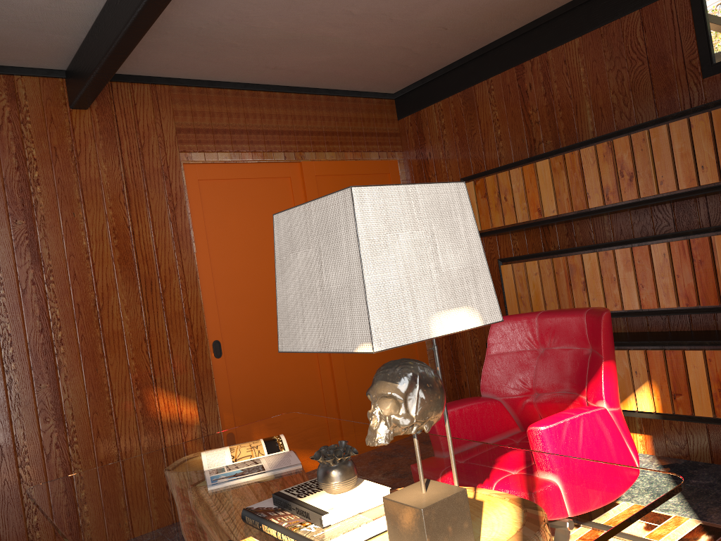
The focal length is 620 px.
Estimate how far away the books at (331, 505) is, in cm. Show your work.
Edge pixels: (272, 497), (389, 493)
Physical span ~ 29.2 cm
Span in the image = sqrt((389 - 272)**2 + (497 - 493)**2) = 117 px
Depth = focal length * physical span / span in the image = 620 * 29.2 / 117 = 154.7 cm
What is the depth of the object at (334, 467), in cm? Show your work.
Edge pixels: (339, 441), (338, 493)
Physical span ~ 13.1 cm
Span in the image = sqrt((339 - 338)**2 + (493 - 441)**2) = 52 px
Depth = focal length * physical span / span in the image = 620 * 13.1 / 52 = 156.2 cm
